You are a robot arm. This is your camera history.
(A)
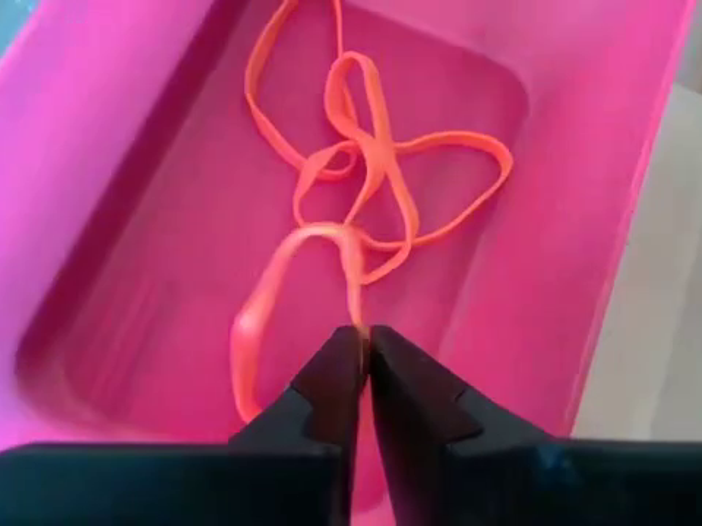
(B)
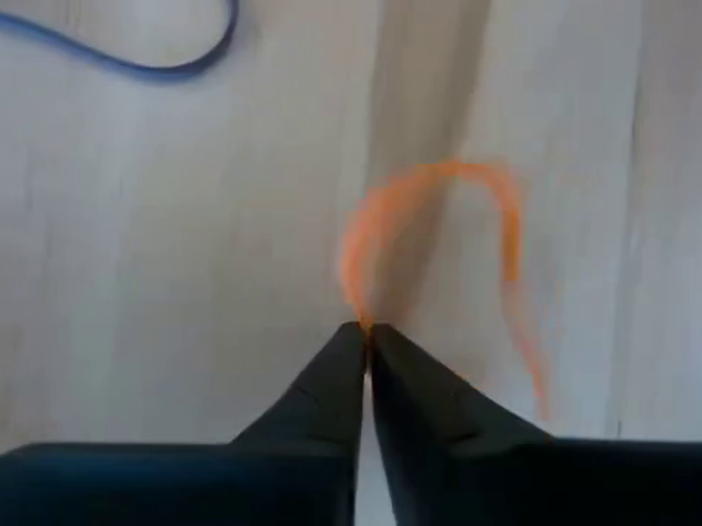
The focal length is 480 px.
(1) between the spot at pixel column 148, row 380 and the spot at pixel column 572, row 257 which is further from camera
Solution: The spot at pixel column 572, row 257
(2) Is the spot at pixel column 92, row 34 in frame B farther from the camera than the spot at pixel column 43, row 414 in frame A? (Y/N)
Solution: N
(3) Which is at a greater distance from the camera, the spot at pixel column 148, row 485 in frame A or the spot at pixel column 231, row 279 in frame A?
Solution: The spot at pixel column 231, row 279 in frame A
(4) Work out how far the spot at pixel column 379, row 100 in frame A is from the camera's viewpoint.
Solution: 15.3 centimeters
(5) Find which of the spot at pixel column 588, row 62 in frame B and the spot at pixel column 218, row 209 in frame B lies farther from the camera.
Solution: The spot at pixel column 588, row 62 in frame B
